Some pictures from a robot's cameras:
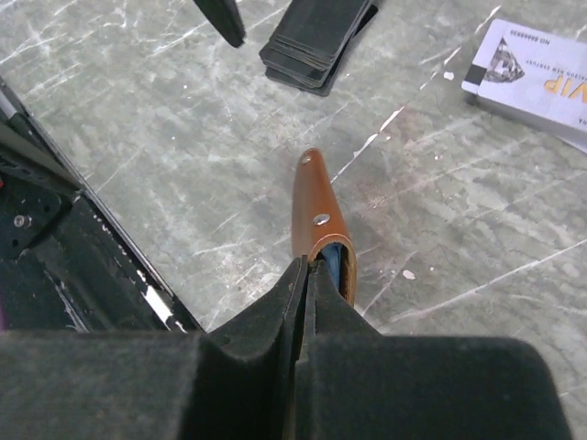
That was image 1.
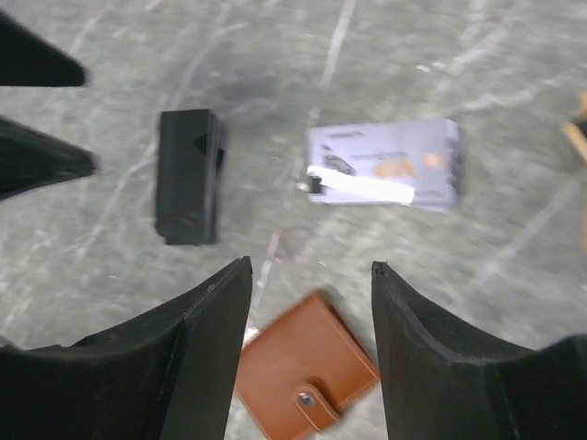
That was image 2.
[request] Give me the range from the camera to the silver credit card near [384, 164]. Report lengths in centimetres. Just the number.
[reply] 27
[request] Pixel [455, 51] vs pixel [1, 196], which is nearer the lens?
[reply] pixel [1, 196]
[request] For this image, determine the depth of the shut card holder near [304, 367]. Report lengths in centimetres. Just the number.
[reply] 29
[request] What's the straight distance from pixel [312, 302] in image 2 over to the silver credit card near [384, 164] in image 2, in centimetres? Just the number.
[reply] 11
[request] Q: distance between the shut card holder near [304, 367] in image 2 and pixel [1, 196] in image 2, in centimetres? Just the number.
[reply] 21
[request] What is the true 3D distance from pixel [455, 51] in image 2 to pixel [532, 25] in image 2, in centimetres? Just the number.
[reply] 5
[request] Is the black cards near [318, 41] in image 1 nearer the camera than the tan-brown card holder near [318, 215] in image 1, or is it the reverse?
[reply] tan-brown card holder
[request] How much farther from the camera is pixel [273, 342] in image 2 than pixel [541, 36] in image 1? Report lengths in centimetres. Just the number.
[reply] 6
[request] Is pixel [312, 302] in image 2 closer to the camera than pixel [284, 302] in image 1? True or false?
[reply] False
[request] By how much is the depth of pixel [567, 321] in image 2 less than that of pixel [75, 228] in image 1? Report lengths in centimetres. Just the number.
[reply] 11
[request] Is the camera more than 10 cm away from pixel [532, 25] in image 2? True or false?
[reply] True
